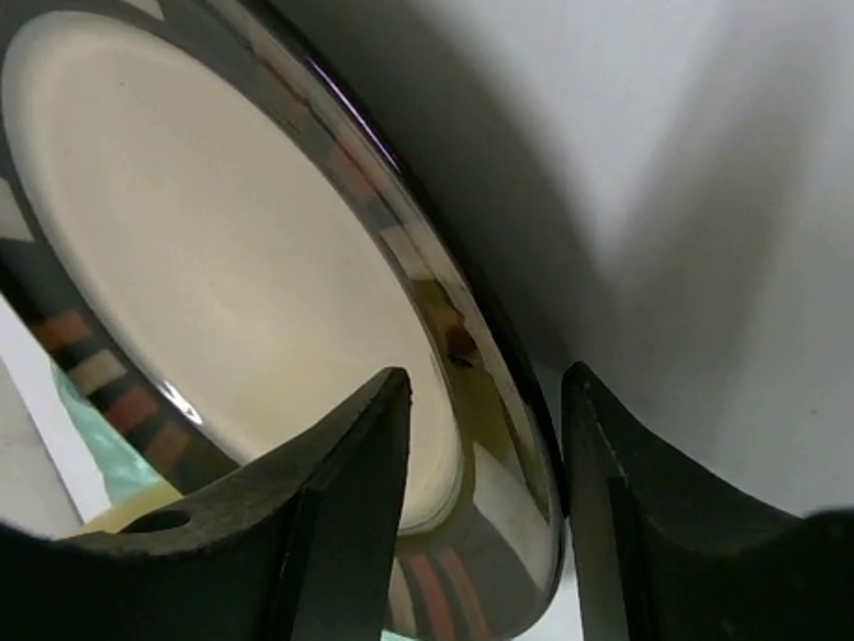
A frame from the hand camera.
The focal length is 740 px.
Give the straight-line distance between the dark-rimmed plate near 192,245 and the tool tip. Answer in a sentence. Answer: The dark-rimmed plate near 192,245 sits 9.5 cm from the gripper's fingertips.
